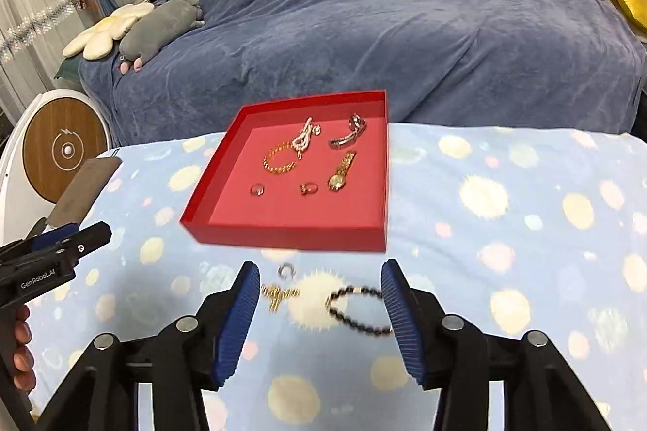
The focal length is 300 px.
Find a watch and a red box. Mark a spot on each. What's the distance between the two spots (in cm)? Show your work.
Watch: pixel (336, 182), depth ~ 37.6 cm
Red box: pixel (222, 213), depth ~ 39.5 cm
Offset across the image ~ 15.9 cm
Depth offset = 39.5 - 37.6 = 1.9 cm
Total distance = sqrt(offset across the image**2 + depth offset**2) = sqrt(15.9**2 + 1.9**2) = 16.0 cm
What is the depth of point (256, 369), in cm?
24.6
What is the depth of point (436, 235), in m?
0.30
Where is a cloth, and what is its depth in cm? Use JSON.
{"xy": [564, 233], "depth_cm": 25.7}
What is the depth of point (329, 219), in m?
0.35
